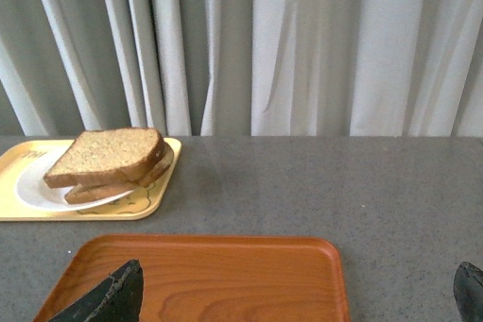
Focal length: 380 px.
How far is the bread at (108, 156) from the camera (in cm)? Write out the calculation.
Physical span ≈ 14.2 cm
Edges: (57, 161), (163, 152)
Apparent span = √((163 − 57)² + (161 − 152)²) = 106 px
Distance = focal length × physical span ÷ apparent span = 380 × 14.2 ÷ 106 = 50.9 cm
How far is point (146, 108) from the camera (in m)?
0.683
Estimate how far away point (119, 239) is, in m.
0.469
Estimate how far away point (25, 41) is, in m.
0.654
